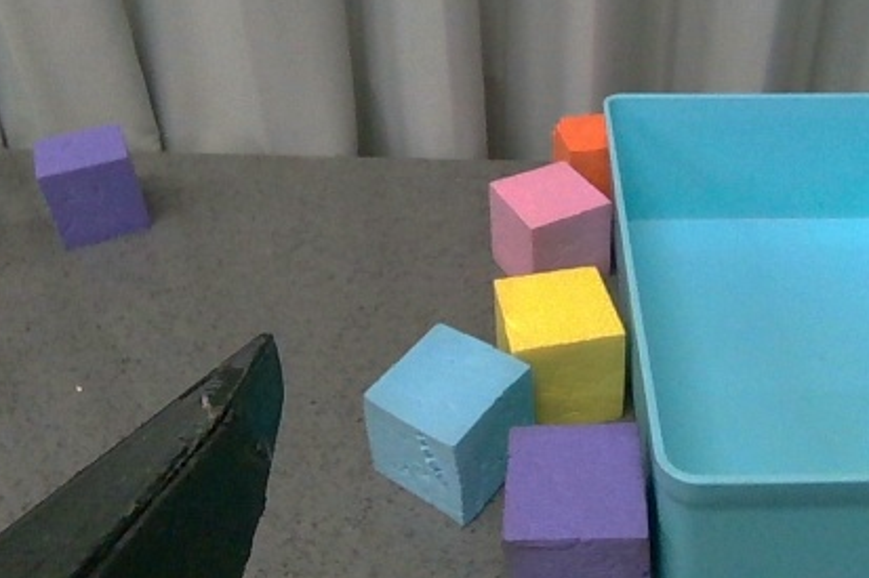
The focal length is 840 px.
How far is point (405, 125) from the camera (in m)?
0.719
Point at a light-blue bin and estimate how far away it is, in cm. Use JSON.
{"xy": [834, 558], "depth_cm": 33.5}
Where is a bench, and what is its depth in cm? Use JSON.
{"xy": [287, 286], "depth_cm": 56.6}
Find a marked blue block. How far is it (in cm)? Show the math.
Location: (449, 417)
Edges: (403, 486), (492, 348)
Span in the image = √((492 − 403)² + (486 − 348)²) = 164 px
Actual span ≈ 8.1 cm
Depth = focal length × actual span ÷ span in the image = 840 × 8.1 ÷ 164 = 41.5 cm
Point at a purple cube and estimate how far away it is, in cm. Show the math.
Location: (575, 518)
Edges: (503, 528), (648, 523)
Span in the image = √((648 − 503)² + (528 − 523)²) = 145 px
Actual span ≈ 5.8 cm
Depth = focal length × actual span ÷ span in the image = 840 × 5.8 ÷ 145 = 33.6 cm
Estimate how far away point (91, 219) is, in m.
0.604
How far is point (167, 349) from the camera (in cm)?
51.5
